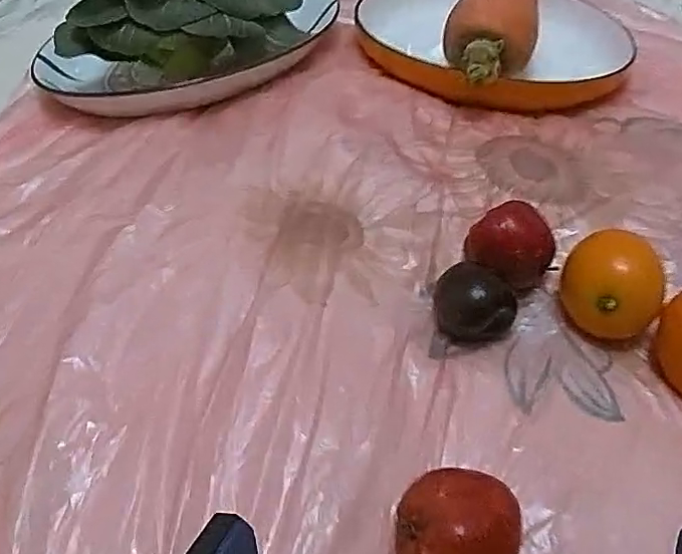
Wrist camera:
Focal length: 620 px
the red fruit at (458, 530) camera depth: 5.4 in
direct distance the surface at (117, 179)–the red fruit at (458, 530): 8.2 in
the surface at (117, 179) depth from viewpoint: 10.3 in
